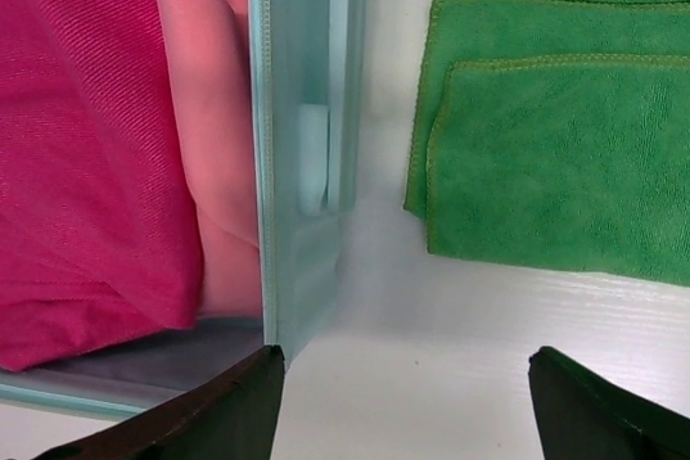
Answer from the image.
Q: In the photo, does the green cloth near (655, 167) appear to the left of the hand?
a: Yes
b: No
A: b
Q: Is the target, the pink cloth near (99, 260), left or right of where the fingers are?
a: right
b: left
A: b
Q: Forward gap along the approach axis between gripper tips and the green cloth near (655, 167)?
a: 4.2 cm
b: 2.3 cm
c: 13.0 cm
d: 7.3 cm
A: c
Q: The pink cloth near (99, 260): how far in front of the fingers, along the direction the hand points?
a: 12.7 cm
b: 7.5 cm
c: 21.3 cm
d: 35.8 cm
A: b
